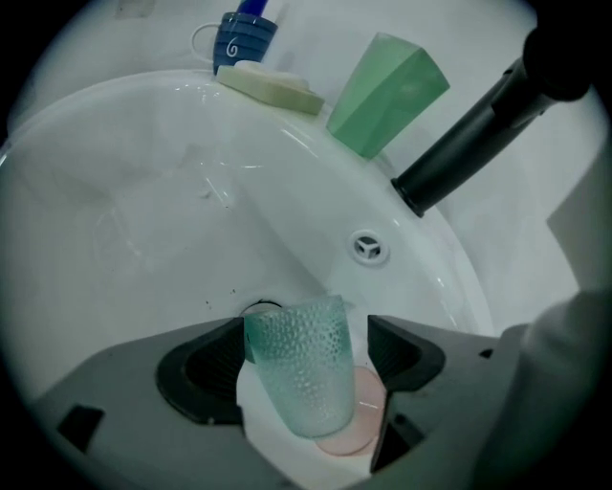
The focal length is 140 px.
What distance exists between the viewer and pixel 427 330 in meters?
0.048

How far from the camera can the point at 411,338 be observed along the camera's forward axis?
1.81 inches

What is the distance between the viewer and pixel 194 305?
12.3 centimetres

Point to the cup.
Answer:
(296, 384)

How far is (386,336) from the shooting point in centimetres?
5.9

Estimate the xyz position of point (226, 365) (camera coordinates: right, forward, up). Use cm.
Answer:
(-3.9, 5.2, -5.8)

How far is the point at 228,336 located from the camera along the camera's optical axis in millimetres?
58

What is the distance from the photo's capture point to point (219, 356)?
49 mm

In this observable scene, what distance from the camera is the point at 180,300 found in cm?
11.9

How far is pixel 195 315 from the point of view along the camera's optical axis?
12.0 centimetres

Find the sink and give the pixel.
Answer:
(143, 192)
